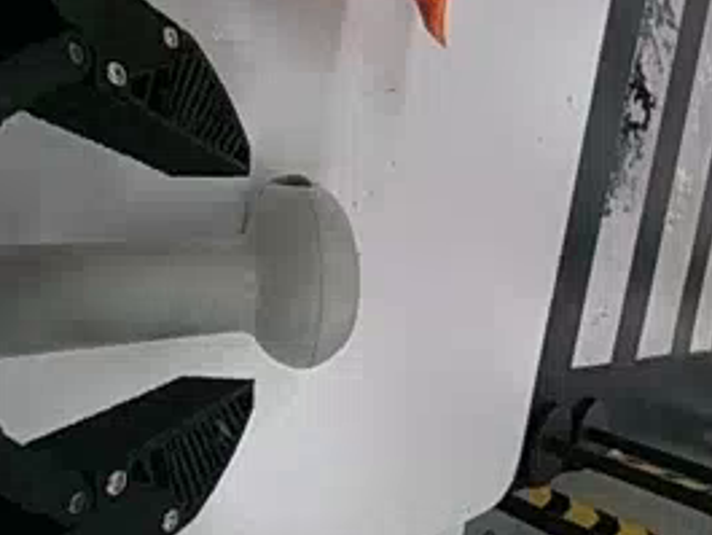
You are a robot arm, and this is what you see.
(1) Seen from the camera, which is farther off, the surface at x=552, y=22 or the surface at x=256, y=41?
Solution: The surface at x=552, y=22
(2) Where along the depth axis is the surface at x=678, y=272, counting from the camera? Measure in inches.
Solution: ~116.1 inches
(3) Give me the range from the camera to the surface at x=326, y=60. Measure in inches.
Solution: ~10.6 inches
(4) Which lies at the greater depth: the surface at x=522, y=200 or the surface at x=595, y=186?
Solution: The surface at x=595, y=186
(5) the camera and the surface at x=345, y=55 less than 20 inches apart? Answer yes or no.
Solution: Yes
